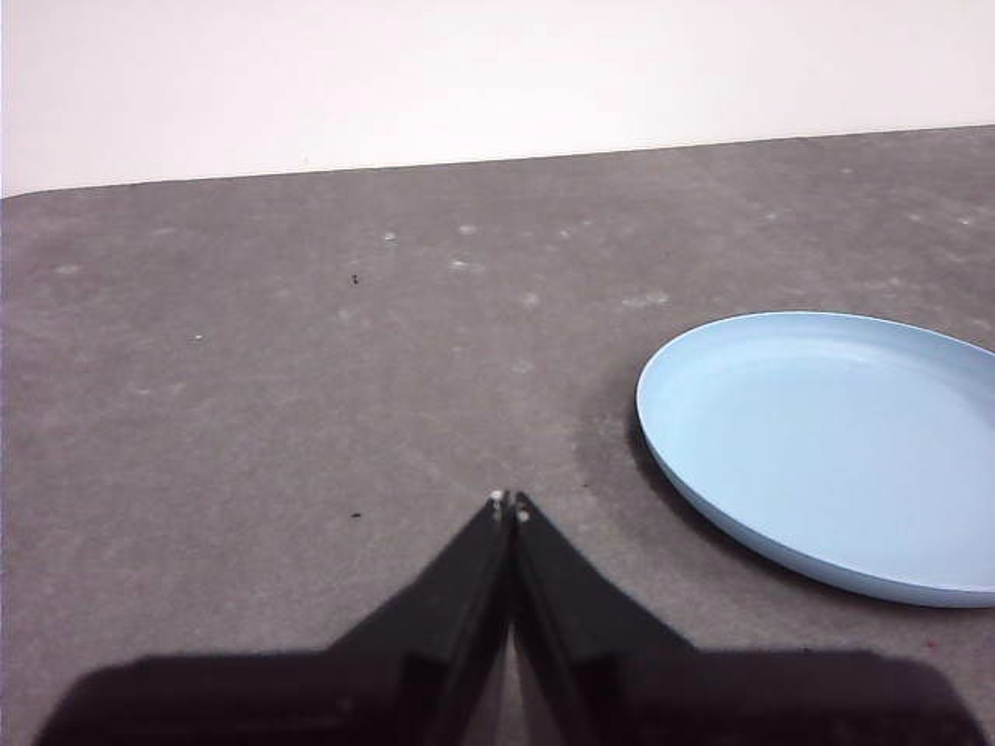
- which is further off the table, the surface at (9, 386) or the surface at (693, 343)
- It's the surface at (693, 343).
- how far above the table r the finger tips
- I'd estimate 11.9 cm.
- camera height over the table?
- It's 21.3 cm up.
